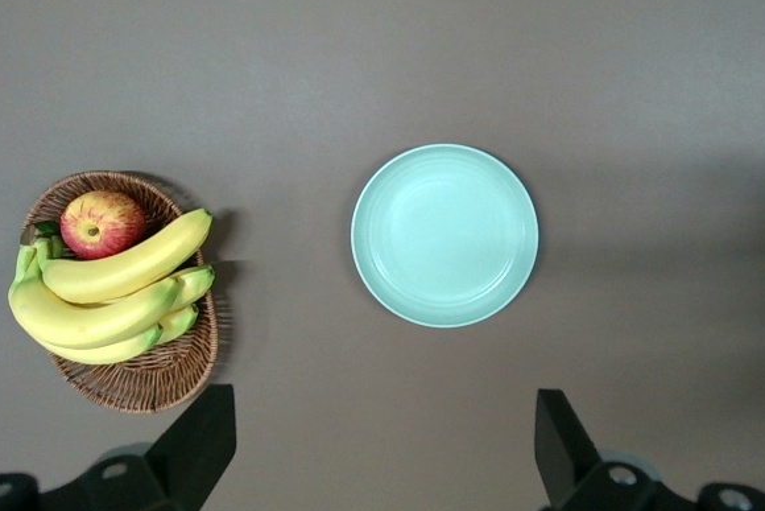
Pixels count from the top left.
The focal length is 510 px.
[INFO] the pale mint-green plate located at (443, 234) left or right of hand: Right
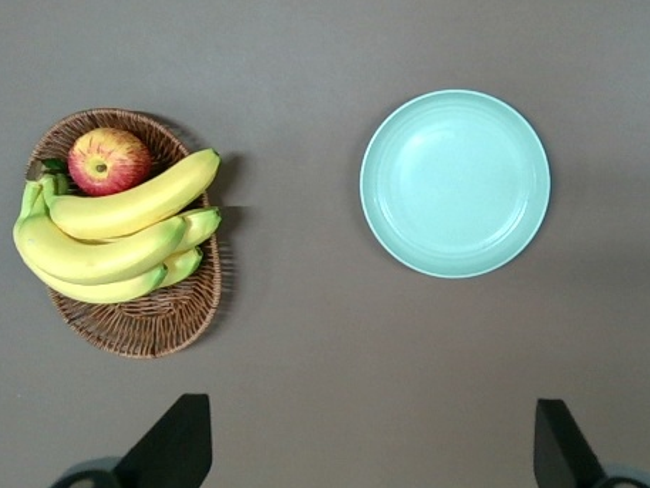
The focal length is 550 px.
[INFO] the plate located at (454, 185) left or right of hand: Right
